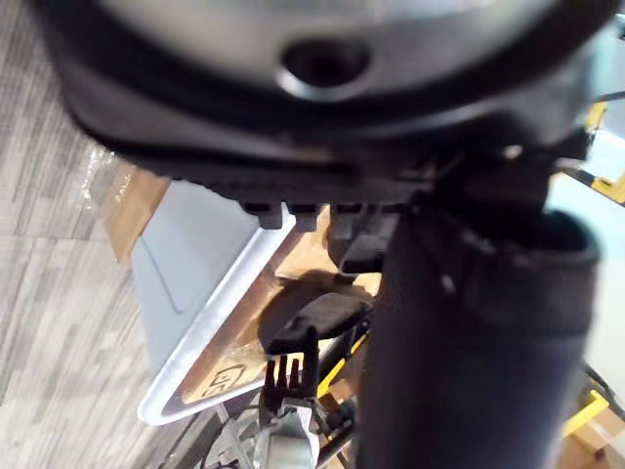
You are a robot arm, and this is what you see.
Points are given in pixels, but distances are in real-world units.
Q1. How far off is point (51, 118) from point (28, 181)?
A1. 15.1 cm.

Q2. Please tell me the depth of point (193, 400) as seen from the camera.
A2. 47.9 cm.

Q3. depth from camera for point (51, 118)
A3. 56.0 cm.

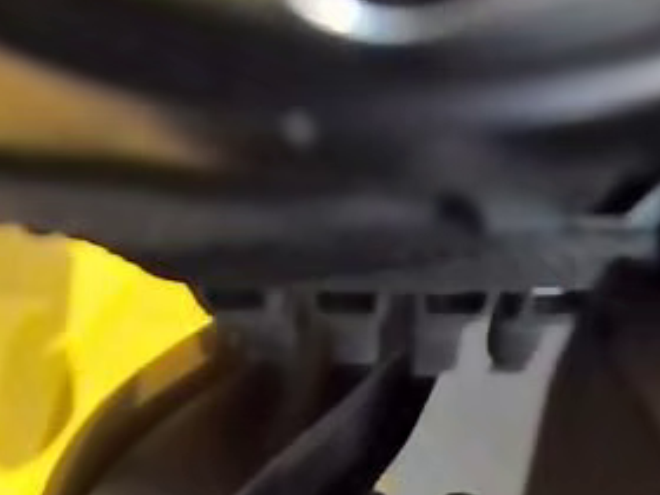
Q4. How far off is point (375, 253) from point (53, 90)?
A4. 2.9 cm.

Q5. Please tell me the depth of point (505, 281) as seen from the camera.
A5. 7.7 cm.

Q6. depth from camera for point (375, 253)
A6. 6.8 cm.

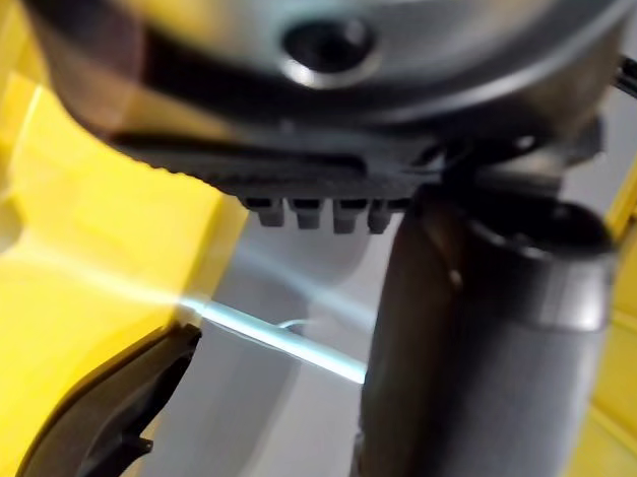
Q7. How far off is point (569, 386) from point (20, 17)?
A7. 16.8 cm.

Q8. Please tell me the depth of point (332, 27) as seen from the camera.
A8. 4.2 cm.

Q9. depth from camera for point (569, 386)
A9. 4.1 cm.

